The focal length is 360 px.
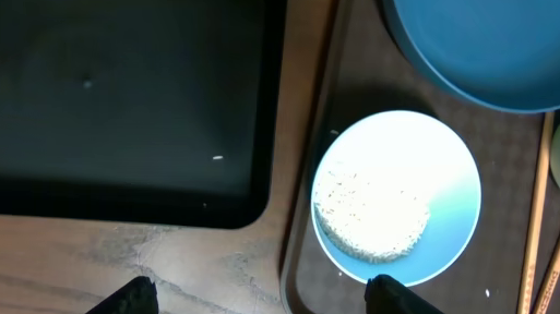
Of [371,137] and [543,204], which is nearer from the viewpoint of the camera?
[371,137]

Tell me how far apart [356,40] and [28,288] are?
31.1cm

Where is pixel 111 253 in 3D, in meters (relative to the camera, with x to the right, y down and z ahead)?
(-0.127, 0.073, 0.258)

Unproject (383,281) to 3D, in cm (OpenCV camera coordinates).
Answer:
(2.4, 2.9, 8.2)

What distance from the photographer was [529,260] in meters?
0.31

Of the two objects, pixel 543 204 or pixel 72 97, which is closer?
pixel 72 97

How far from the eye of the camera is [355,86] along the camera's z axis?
28.2 centimetres

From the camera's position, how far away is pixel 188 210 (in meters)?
0.26

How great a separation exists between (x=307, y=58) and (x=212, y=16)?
77 millimetres

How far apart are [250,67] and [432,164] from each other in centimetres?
15.3

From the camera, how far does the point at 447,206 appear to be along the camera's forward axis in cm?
26.9

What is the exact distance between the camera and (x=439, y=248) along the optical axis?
0.26 m

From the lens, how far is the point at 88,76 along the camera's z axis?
249 mm

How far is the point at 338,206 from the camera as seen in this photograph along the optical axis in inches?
10.57

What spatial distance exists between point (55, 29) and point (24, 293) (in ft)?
0.64

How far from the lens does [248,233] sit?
275 millimetres

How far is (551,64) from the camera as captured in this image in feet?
0.95

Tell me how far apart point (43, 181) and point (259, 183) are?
0.515ft

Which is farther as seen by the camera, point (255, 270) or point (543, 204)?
point (543, 204)

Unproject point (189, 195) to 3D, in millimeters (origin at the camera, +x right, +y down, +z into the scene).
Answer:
(-68, 29, 263)

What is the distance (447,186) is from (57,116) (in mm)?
288
